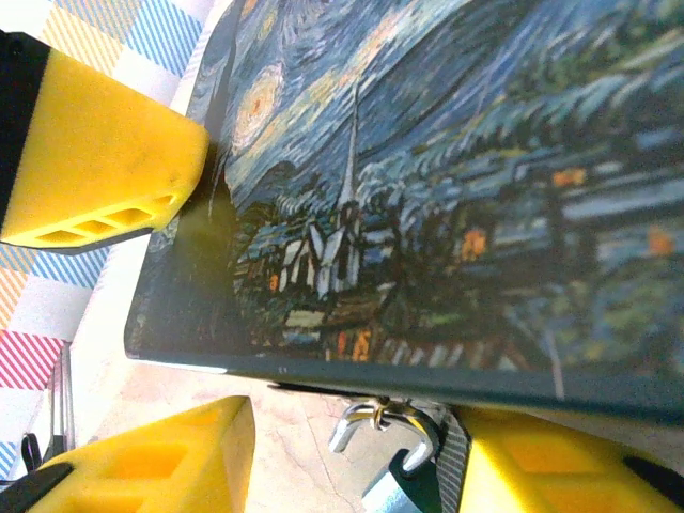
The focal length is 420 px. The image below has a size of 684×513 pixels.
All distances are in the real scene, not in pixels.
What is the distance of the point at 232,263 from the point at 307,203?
0.02 m

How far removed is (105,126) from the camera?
111 millimetres

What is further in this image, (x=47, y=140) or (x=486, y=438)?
(x=47, y=140)

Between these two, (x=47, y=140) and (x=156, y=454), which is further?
(x=47, y=140)

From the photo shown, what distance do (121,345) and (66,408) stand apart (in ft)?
0.56

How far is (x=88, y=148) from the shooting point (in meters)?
0.11

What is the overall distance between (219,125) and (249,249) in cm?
5.4

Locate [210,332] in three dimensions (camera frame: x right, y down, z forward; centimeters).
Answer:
(-2.4, 1.4, 7.9)

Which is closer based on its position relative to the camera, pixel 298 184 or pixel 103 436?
pixel 298 184

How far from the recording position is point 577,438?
6.9cm

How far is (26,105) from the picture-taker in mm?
115

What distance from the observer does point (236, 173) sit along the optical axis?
0.10m

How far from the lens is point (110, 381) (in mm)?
384

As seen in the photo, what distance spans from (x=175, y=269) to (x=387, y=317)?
0.08 m

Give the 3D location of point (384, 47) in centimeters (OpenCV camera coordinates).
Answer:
(0.7, -3.2, 6.3)

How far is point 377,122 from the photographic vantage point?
0.06 metres

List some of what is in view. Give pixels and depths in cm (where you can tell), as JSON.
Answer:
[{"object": "silver shackle", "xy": [392, 420]}, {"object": "night-sky tin", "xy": [449, 182], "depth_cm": 4.5}, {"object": "padlock", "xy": [419, 484]}]

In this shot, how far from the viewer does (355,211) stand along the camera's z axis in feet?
0.19
